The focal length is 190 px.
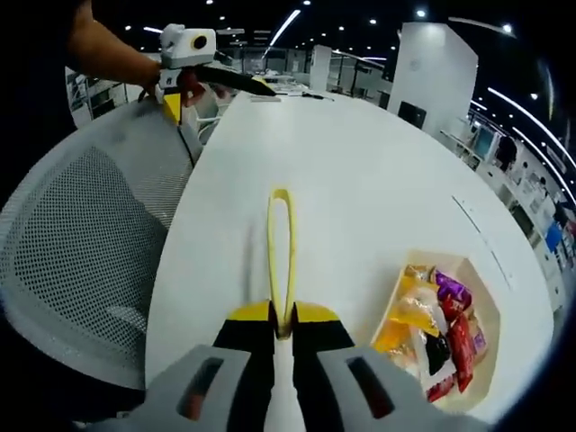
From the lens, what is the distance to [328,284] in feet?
0.562

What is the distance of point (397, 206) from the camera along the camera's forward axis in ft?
0.895

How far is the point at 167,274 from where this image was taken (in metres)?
0.159

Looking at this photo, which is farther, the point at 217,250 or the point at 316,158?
the point at 316,158

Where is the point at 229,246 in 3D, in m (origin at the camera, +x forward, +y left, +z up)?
(0.194, 0.058, -0.029)

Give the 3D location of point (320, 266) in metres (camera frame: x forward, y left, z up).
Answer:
(0.186, -0.037, -0.049)

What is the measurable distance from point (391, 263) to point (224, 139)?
1.375ft

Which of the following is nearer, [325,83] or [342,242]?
[342,242]

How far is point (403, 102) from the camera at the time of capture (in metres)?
1.953

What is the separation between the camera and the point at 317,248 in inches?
7.94

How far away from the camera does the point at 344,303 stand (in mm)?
157

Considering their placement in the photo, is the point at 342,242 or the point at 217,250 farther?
the point at 342,242

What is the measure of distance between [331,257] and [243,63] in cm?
664.0

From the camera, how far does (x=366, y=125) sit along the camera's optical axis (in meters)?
0.652

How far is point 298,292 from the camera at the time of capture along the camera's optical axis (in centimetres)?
16.4

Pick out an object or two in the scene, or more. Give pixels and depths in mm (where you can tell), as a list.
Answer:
- grey mesh chair (81,252)
- shallow tan tray (476,280)
- white table (360,153): 410 mm

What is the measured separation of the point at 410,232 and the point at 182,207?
32.4 cm

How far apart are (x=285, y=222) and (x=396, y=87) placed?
137.58 inches
